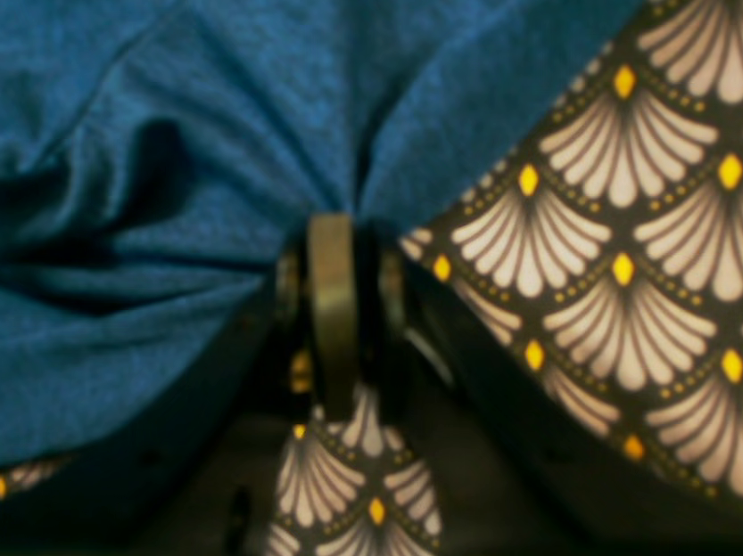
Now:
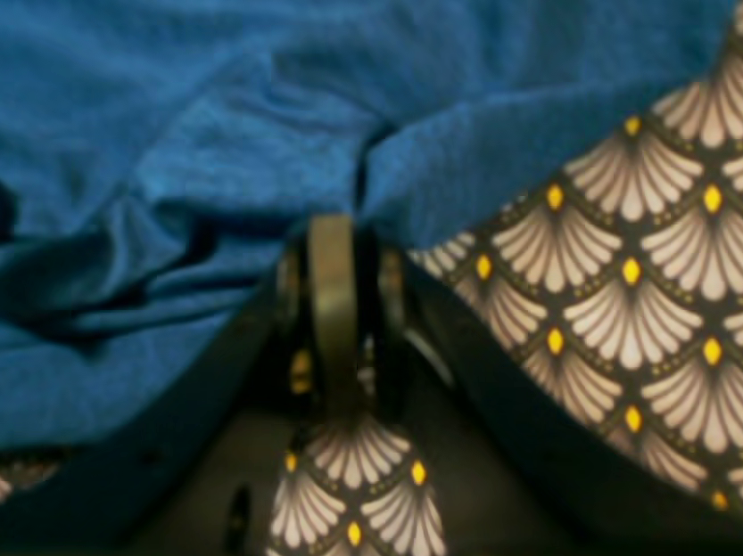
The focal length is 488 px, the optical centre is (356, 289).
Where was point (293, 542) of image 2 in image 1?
[305, 521]
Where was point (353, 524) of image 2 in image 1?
[375, 499]
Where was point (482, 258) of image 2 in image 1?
[523, 172]
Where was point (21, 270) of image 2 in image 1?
out of view
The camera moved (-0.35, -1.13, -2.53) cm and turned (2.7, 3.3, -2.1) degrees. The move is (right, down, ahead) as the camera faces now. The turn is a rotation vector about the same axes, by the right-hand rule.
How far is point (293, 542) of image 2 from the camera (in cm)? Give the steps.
In image 1: (305, 521)
Lens distortion: small
Without the rotation = (305, 521) rotated by (-2.7, -3.3, 2.1) degrees = (266, 549)
Disparity in x = 266 − 293 = -27 px
Pixels from centre = 266 − 356 = -90 px
Depth = (focal length × move right − pixels from centre × move ahead) ÷ disparity = (488 × (-0.35) − (-90) × (-2.53)) ÷ (-27) = (-170.8 − 227.7) ÷ (-27) = -398.5 ÷ (-27) = 14.8 cm
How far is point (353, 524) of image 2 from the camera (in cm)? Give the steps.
In image 1: (375, 499)
Lens distortion: small
Without the rotation = (375, 499) rotated by (-2.7, -3.3, 2.1) degrees = (339, 527)
Disparity in x = 339 − 353 = -14 px
Pixels from centre = 339 − 356 = -17 px
Depth = (focal length × move right − pixels from centre × move ahead) ÷ disparity = (488 × (-0.35) − (-17) × (-2.53)) ÷ (-14) = (-170.8 − 43.01) ÷ (-14) = -213.81 ÷ (-14) = 15.3 cm
